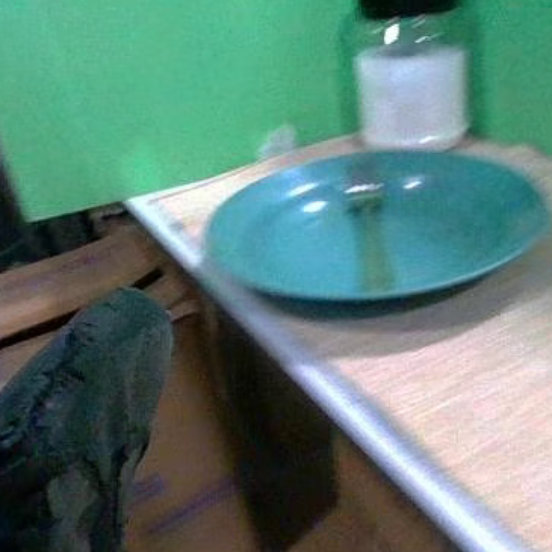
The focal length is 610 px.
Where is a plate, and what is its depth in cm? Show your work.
Location: (446, 217)
Edge pixels: (207, 244), (545, 207)
Size in the image = sqrt((545 - 207)**2 + (244 - 207)**2) = 340 px
Real size ~ 20.6 cm
Depth = focal length * real size / size in the image = 610 * 20.6 / 340 = 37.0 cm
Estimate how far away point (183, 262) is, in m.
0.42
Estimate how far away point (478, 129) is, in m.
0.58
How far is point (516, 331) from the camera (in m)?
0.30
